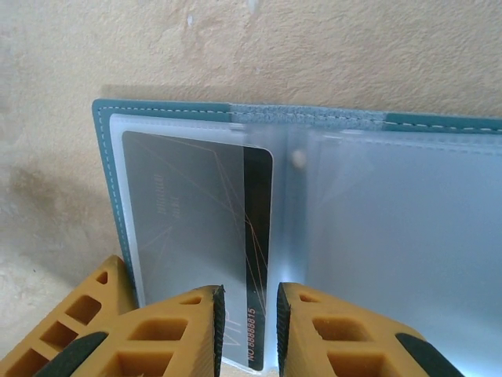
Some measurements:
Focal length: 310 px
- In this camera frame, is the card holder at (379, 217) above or below where the gripper is pointing, i.e. should it move up or down?
A: up B: down
- A
- What lateral offset separates the card holder at (379, 217) from the gripper's fingertips?
A: 0.04 metres to the left B: 0.04 metres to the right
- B
